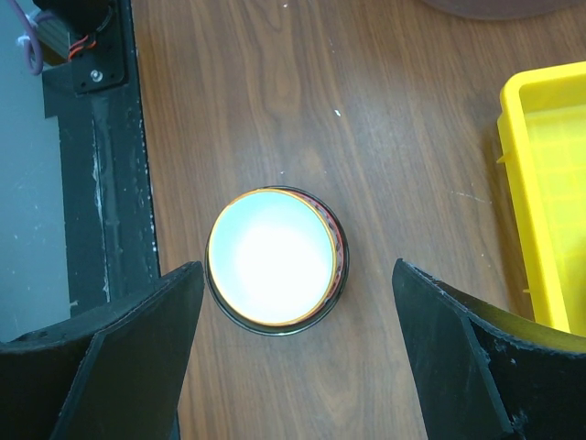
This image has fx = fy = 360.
Distance of the bowl near (270, 257) from the lens? No need to be exact. Answer in a sentence.
The bowl near (270, 257) is at a depth of 301 mm.

the camera and the spot at (155, 71) more than 200 mm apart? True or false?
true

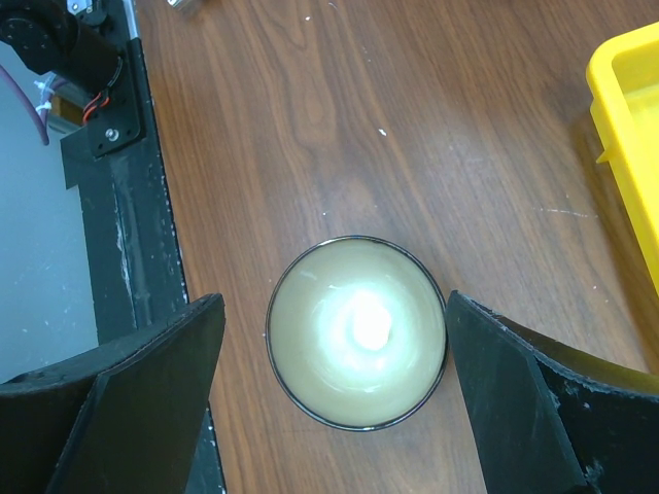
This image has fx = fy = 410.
Distance of the table near (310, 124) from the lens? No need to be exact. Answer in a sentence.
The table near (310, 124) is at a depth of 382 mm.

the camera and the spot at (351, 347) more than 100 mm apart? True or false?
true

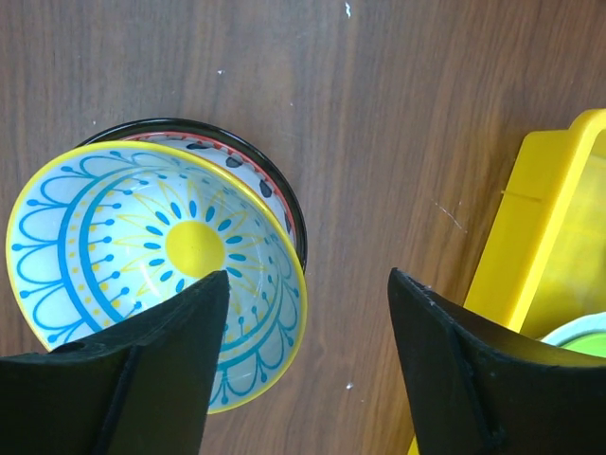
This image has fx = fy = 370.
Distance of the spot at (178, 307) from the lens? No need to be exact. Answer in a sentence.
The spot at (178, 307) is at a depth of 101 mm.

the camera and the dark-rimmed bowl near (282, 187) more than 100 mm apart? True or false?
true

